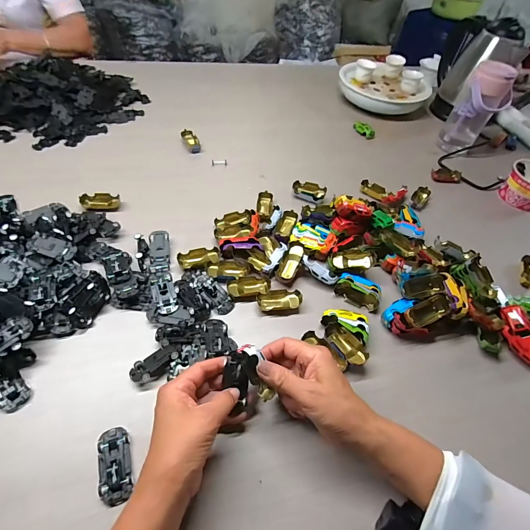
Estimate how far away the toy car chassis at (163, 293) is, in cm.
43.7
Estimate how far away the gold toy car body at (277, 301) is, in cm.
45.3
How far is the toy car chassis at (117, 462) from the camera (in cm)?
32.1
